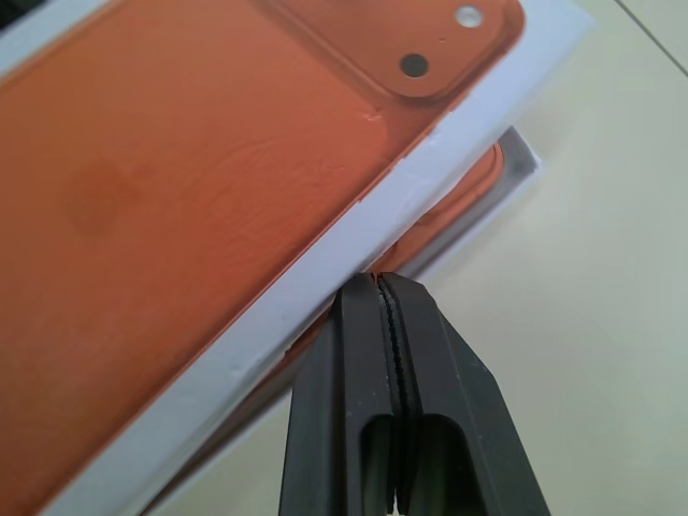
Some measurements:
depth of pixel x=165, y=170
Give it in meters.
Approx. 0.095 meters.
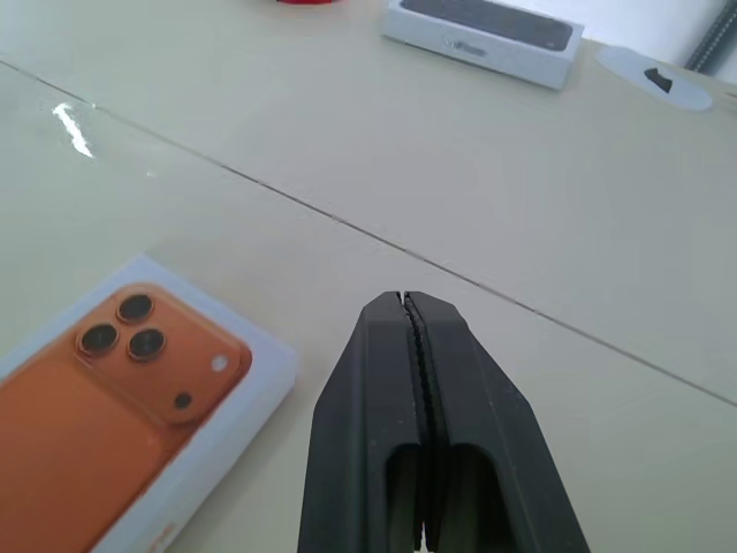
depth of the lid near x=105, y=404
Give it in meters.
Approx. 0.165 meters.
